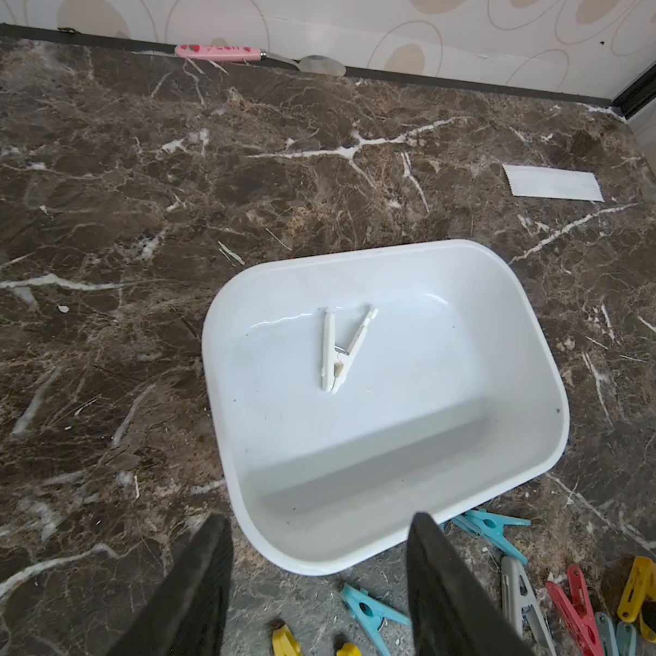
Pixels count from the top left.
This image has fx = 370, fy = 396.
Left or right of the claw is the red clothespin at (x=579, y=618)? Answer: right
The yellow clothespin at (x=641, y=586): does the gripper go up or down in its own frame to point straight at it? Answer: down
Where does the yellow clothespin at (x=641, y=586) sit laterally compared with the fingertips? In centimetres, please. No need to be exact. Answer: 27 cm right
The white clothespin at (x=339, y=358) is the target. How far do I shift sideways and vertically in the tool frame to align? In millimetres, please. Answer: 16 mm right, then 54 mm down
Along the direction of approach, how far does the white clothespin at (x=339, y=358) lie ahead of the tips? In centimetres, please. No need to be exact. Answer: 17 cm
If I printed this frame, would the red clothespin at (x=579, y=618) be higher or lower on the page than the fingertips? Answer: lower
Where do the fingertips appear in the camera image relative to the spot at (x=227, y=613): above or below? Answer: above
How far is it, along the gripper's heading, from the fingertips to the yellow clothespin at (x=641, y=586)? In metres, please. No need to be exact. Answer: 0.12 m
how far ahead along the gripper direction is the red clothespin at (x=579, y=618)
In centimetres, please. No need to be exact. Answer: 9 cm
